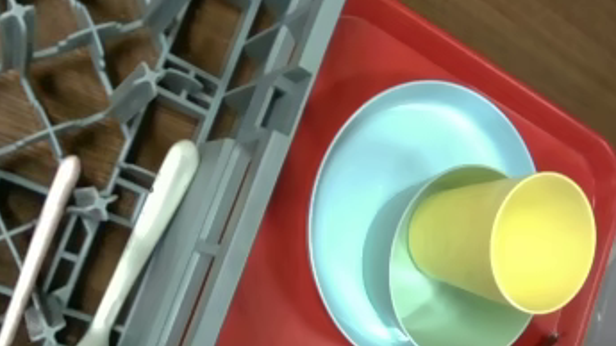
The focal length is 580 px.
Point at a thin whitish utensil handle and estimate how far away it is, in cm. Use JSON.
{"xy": [179, 170], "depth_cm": 28.3}
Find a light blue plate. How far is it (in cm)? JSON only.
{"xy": [429, 127], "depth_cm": 38.0}
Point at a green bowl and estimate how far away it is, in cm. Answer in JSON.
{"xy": [465, 327], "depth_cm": 37.1}
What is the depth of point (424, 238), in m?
0.347
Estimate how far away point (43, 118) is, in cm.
28.9
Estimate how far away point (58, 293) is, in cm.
28.5
